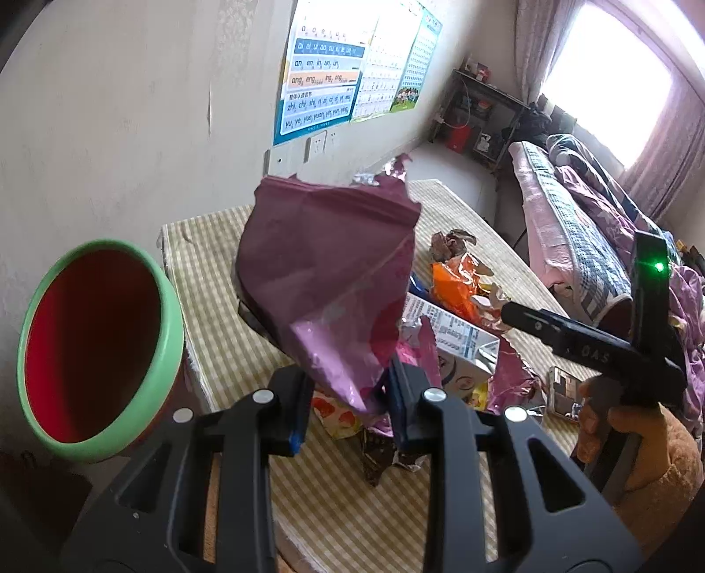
- Say the depth of the point at 552,381. Measure in m. Tell me briefly.
- Estimated at 0.270 m.
- Along the viewing direction, how far away is the point at 415,383 (m)? Tell me briefly.
- 0.086 m.
- Work out whether the point at 416,270 or the point at 223,205 is the more distant one. Answer in a sentence.
- The point at 223,205 is the farther one.
